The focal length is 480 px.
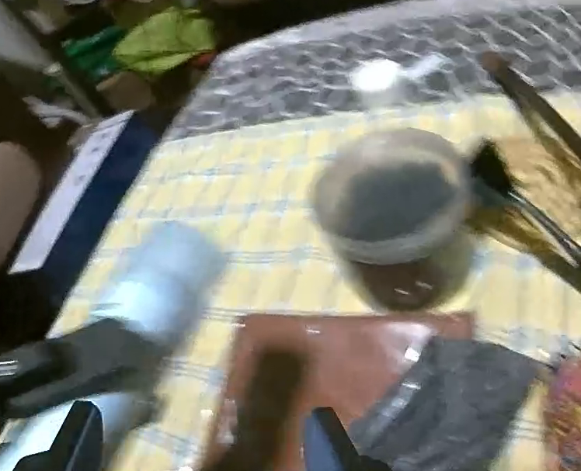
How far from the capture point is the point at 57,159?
870 mm

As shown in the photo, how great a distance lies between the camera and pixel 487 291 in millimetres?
236

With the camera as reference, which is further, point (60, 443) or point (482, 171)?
point (482, 171)

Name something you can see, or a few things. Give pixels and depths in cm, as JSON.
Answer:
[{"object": "grey cloth pouch", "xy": [438, 417], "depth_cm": 19.1}, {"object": "brown wrapped book", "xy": [337, 348], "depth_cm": 24.2}, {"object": "lidded jar", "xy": [399, 216], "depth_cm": 21.8}]

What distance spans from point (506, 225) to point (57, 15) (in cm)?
171.9

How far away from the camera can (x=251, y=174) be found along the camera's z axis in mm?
384

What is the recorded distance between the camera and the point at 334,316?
254 mm

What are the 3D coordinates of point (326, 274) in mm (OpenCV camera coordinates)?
(22, 23, 287)

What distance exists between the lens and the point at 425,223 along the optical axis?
21.0cm

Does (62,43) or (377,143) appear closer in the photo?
(377,143)

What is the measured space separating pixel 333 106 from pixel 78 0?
1.409m

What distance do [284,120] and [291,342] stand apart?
223 millimetres

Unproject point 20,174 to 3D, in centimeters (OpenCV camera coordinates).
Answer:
(-49.6, -12.5, 78.7)

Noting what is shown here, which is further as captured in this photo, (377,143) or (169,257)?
(377,143)

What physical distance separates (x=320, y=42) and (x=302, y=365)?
36.9 cm

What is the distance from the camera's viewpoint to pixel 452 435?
7.28 inches

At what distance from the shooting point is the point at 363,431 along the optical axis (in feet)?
0.654

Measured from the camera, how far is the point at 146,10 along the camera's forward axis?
45.44 inches
